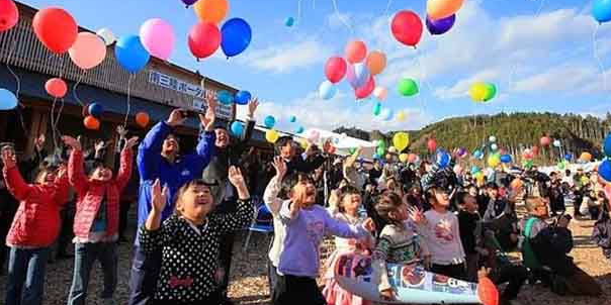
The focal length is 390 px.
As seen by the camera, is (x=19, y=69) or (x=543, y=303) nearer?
(x=543, y=303)

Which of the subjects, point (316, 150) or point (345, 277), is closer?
point (345, 277)

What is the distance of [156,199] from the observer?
190 centimetres

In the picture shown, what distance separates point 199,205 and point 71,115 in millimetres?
7083

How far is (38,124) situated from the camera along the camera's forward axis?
707cm

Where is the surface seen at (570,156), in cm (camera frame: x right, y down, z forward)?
(2039, 27, 3020)

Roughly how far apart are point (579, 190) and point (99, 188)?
56.0 feet

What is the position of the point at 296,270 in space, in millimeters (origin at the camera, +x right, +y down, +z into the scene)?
(-63, 849, 2801)

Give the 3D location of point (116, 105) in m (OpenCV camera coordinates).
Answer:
(-4.27, -1.06, 8.74)

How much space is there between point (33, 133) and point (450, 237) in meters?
7.19

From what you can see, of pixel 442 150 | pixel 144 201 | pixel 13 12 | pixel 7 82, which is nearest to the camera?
pixel 144 201

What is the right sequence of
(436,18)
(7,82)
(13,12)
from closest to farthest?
(13,12)
(436,18)
(7,82)

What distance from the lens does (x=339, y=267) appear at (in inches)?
134

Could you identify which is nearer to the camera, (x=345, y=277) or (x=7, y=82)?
(x=345, y=277)

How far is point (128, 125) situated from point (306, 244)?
24.8 feet

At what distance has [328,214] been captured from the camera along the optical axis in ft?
10.4

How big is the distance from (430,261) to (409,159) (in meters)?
11.6

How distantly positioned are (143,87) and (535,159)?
3066cm

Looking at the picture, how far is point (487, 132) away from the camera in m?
44.4

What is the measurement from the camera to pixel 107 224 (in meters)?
3.40

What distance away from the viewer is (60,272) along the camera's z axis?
199 inches

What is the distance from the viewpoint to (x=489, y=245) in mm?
4850

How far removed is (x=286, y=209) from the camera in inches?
111
